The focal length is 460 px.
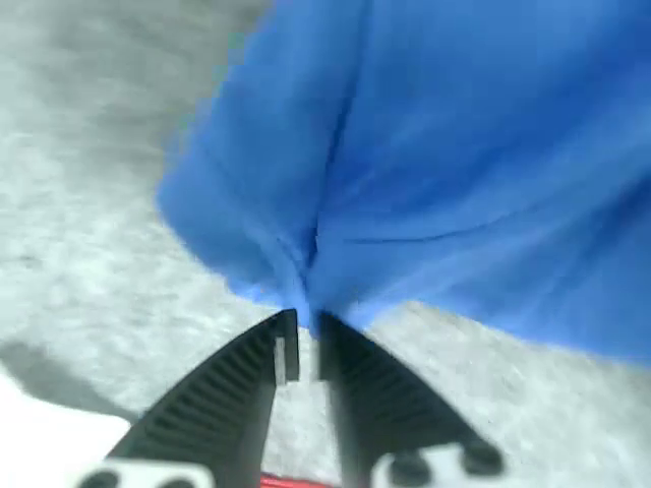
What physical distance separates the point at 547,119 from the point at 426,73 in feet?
0.117

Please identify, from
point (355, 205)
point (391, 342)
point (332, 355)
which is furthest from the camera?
point (391, 342)

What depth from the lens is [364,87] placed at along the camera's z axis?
12.3 centimetres

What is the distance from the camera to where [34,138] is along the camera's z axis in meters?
0.138

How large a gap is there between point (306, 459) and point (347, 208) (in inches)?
4.41

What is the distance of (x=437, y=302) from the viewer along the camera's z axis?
15.1 centimetres

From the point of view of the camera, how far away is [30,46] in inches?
5.05

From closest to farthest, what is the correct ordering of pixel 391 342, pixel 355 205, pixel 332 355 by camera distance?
pixel 332 355 < pixel 355 205 < pixel 391 342

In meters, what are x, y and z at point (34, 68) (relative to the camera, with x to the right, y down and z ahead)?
(-0.083, -0.050, 0.131)

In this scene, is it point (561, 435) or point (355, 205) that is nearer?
point (355, 205)

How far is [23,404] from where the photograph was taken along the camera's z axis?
0.155 m

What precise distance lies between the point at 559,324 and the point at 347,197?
80 millimetres

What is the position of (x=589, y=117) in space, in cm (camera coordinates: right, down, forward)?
(7.1, -3.4, 12.3)

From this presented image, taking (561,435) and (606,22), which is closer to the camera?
(606,22)

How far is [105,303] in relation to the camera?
0.524 ft

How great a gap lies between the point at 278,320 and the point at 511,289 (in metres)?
0.074

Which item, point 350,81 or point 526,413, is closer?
point 350,81

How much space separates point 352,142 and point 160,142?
58 millimetres

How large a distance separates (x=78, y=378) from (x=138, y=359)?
0.025 m

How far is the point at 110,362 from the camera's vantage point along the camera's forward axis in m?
0.169

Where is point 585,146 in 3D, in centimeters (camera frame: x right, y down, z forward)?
(7.1, -2.7, 12.4)

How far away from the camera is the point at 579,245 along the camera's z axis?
0.140 meters

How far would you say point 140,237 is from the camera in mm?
151
